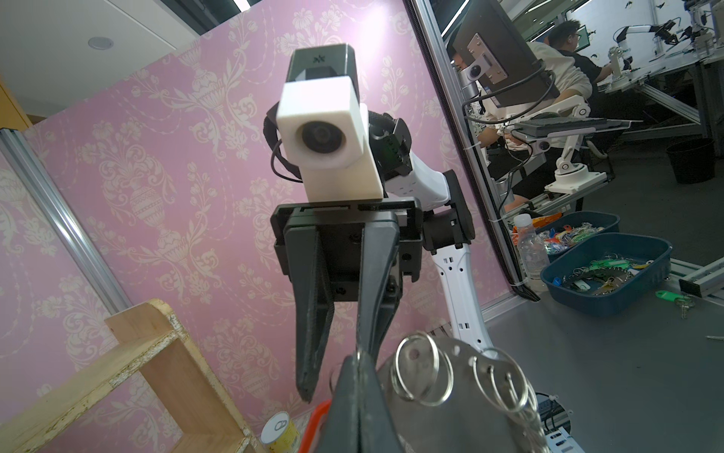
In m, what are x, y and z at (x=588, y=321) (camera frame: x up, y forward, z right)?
(-0.205, 0.559, 0.507)

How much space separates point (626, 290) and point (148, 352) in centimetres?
87.6

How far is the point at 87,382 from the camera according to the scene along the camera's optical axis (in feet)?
1.121

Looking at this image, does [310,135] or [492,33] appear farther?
[492,33]

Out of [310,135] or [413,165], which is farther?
[413,165]

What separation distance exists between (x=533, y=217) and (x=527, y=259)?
1.331 ft

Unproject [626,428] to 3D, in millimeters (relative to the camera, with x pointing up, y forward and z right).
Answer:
(-294, 387, 409)

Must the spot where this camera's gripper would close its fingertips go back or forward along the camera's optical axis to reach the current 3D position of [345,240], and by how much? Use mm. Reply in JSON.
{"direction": "forward", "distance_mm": 66}

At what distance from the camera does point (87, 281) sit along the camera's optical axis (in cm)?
64.5

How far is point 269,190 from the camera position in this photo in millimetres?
671

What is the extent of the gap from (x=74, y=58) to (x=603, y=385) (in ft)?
10.090

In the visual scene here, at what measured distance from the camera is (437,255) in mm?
466

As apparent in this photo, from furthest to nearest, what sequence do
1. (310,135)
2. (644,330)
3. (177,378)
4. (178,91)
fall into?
(178,91)
(644,330)
(177,378)
(310,135)

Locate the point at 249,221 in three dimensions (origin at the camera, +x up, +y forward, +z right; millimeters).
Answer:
(3, 682, -292)

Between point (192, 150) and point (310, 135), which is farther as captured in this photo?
point (192, 150)

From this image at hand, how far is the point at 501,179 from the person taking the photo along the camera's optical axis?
0.675m

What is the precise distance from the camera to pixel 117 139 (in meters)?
0.629

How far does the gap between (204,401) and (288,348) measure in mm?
327

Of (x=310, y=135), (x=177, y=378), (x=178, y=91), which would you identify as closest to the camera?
(x=310, y=135)

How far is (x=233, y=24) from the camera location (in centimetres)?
60.1

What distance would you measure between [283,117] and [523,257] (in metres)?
0.797

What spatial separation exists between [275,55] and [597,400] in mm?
919

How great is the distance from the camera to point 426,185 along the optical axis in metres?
0.380

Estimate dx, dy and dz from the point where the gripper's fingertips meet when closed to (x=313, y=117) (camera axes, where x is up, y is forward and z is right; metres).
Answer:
(0.089, 0.006, -0.017)

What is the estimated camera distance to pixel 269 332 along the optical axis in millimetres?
738

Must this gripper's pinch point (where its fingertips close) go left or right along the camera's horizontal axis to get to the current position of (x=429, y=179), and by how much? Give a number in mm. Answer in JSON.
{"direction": "right", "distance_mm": 112}

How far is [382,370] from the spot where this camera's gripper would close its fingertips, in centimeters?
13.8
